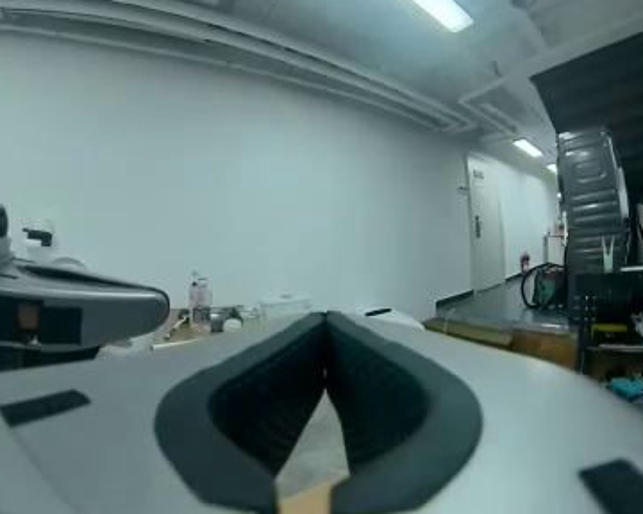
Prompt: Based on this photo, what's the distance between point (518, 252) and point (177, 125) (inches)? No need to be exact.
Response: 217 in

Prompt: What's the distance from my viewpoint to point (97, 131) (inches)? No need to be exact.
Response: 52 in

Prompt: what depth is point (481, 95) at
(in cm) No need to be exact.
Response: 226 cm

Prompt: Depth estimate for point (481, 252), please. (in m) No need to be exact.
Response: 3.61 m

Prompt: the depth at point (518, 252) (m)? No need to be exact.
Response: 4.39 m

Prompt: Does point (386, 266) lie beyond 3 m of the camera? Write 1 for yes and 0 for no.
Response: 0

